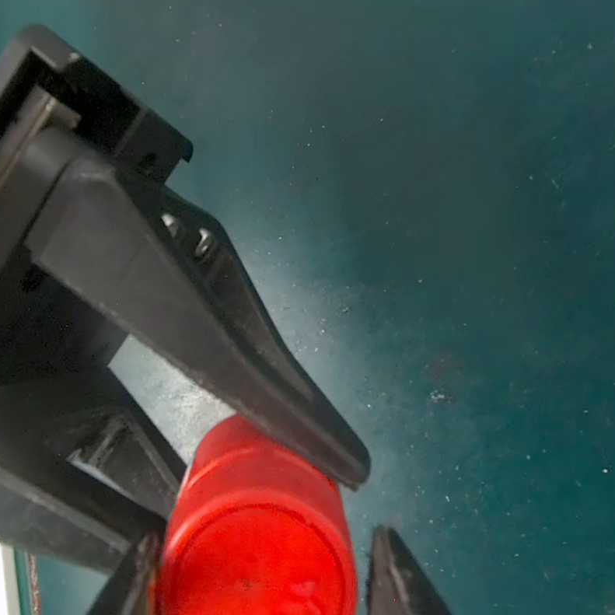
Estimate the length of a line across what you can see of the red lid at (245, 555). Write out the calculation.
Real size ≈ 3.1 cm
Edge pixels: (168, 527), (357, 597)
Apparent size = √((357 − 168)² + (597 − 527)²) = 202 px
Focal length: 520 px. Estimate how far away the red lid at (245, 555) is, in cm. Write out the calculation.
Distance = focal length × real size ÷ apparent size = 520 × 3.1 ÷ 202 = 8.0 cm
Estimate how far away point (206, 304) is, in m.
0.102
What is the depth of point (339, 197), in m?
0.280
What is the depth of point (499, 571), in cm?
23.6
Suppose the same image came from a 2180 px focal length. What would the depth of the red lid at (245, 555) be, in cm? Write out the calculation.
Distance = focal length × real size ÷ apparent size = 2180 × 3.1 ÷ 202 = 33.5 cm
